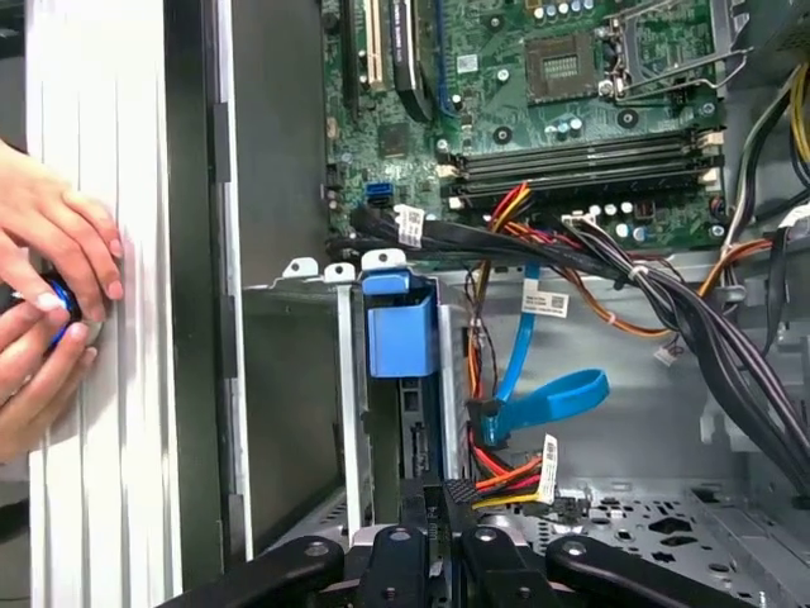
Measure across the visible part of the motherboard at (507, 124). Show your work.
Actual size ≈ 24.3 cm
Edge pixels: (327, 124), (722, 124)
Size in pixels = 722 − 327 = 395 px
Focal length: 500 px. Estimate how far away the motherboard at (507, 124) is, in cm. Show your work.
Depth = focal length × actual size ÷ size in pixels = 500 × 24.3 ÷ 395 = 30.8 cm
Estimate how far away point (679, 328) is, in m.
0.23
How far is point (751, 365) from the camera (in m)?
0.20
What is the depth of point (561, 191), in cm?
29.1
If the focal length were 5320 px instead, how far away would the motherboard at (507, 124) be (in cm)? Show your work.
Depth = focal length × actual size ÷ size in pixels = 5320 × 24.3 ÷ 395 = 327.3 cm
